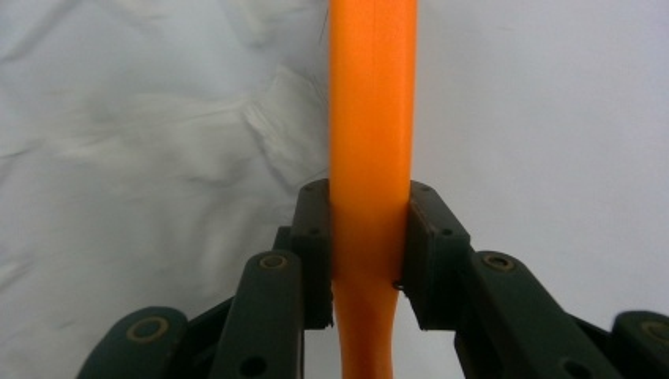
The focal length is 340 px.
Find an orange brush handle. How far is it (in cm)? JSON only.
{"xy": [373, 24], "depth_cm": 8.0}
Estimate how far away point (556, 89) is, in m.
0.17
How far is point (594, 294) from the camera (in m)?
0.18
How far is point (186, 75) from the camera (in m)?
0.15
